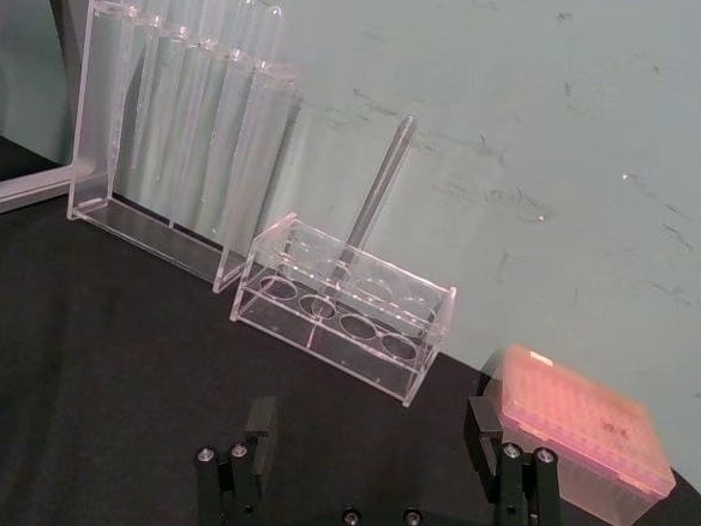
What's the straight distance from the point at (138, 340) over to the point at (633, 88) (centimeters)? 38.2 centimeters
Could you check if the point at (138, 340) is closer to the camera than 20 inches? yep
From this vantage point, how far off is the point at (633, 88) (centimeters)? 32.3 centimeters
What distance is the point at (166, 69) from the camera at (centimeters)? 40.6 centimeters
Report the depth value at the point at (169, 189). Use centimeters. 46.0 centimeters
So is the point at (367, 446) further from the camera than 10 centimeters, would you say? yep
